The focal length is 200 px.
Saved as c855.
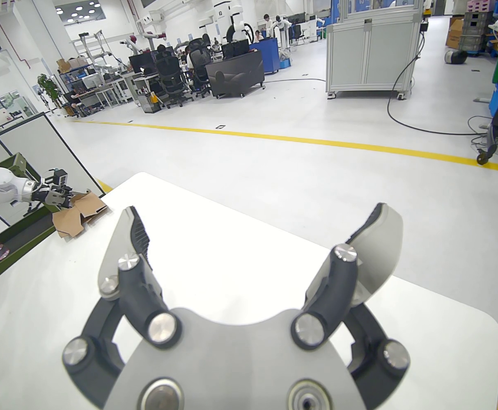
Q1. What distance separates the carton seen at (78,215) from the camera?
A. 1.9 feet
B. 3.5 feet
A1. A. 1.9 feet

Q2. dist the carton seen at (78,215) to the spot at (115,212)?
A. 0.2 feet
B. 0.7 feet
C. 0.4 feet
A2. C. 0.4 feet

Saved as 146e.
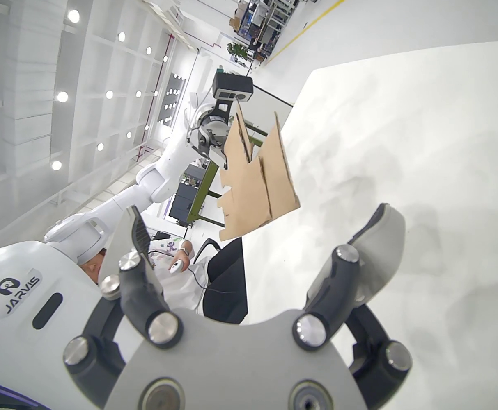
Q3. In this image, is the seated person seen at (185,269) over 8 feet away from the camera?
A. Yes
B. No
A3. B. No

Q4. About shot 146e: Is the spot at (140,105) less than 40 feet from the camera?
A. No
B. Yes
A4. B. Yes

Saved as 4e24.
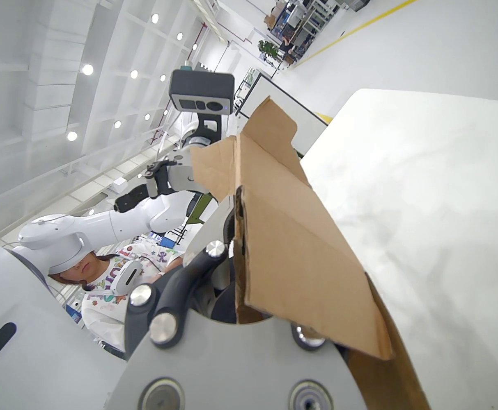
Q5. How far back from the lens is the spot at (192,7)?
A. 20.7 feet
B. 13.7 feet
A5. B. 13.7 feet

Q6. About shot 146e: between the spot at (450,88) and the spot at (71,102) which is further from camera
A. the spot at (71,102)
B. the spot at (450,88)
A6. A. the spot at (71,102)

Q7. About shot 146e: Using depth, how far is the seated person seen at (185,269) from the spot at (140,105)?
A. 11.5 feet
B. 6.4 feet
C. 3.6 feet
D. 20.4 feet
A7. D. 20.4 feet

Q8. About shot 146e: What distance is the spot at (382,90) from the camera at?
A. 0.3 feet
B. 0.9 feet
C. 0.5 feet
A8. B. 0.9 feet

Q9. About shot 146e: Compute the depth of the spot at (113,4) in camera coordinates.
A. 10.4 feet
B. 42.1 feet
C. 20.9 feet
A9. A. 10.4 feet

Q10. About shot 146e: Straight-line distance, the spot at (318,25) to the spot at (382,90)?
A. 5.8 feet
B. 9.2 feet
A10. B. 9.2 feet

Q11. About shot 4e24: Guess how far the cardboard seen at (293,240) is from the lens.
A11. 0.3 feet

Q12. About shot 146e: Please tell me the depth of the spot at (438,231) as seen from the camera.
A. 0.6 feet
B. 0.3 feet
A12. A. 0.6 feet

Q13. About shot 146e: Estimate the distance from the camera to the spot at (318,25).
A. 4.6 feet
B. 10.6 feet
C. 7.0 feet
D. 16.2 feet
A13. C. 7.0 feet

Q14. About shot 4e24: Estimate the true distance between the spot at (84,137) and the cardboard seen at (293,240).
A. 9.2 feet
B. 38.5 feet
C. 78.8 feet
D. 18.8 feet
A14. D. 18.8 feet

